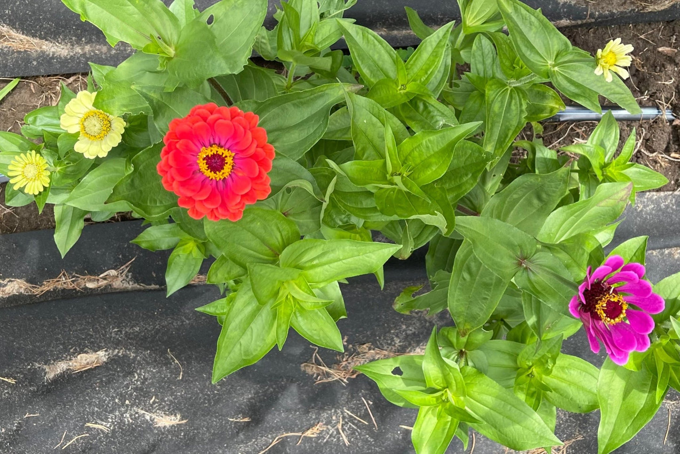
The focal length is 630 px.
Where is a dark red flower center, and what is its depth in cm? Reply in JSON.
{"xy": [604, 303], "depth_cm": 41.3}
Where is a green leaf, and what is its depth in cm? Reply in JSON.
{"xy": [336, 258], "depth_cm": 45.2}
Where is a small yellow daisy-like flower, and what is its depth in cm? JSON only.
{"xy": [91, 126], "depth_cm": 52.7}
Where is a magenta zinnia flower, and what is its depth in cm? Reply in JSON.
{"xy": [617, 308], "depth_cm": 41.6}
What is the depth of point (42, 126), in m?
0.61
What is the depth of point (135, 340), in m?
0.78
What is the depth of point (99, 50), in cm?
77.1
